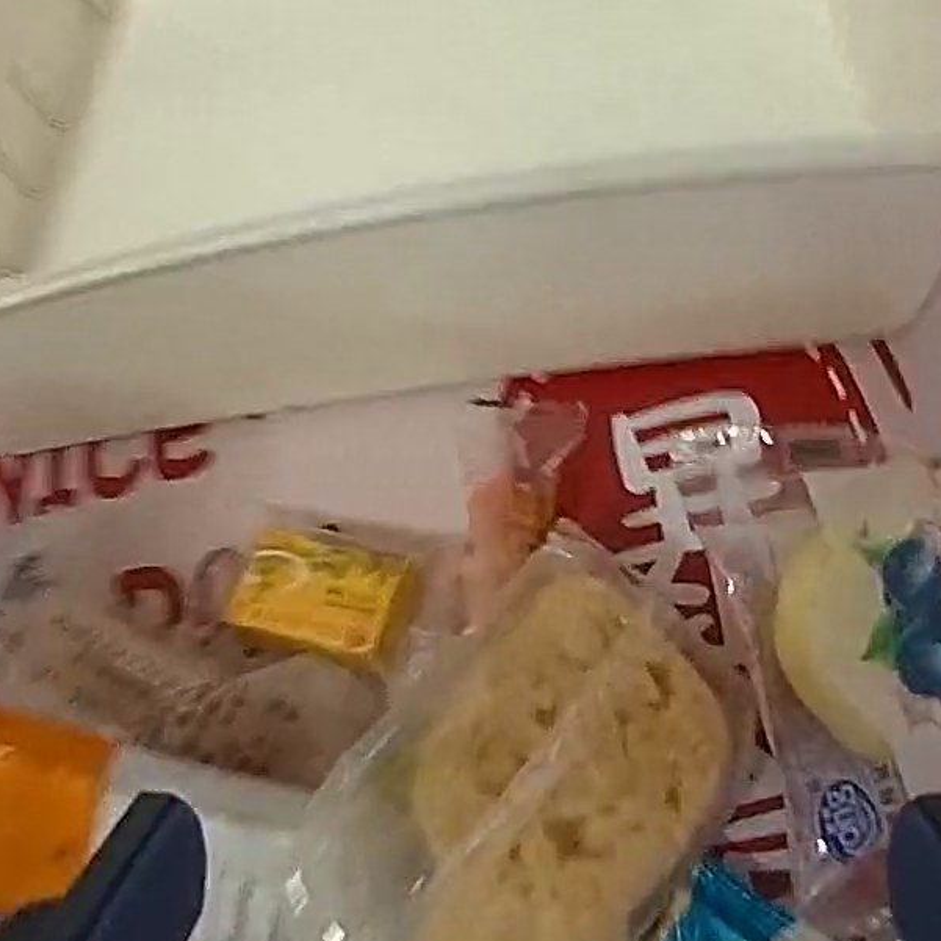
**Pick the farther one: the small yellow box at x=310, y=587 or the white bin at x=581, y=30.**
the white bin

